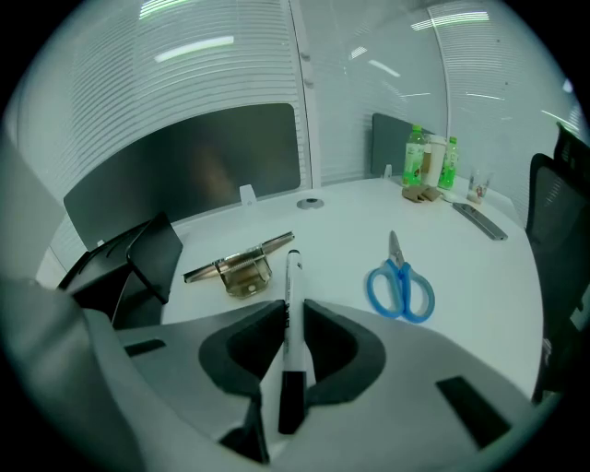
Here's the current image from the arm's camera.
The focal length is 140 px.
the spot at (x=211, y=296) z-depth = 6 inches
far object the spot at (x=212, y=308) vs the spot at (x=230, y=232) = the spot at (x=230, y=232)
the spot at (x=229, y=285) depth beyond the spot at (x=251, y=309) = 2 inches
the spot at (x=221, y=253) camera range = 8 inches
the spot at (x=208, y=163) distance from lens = 11 inches
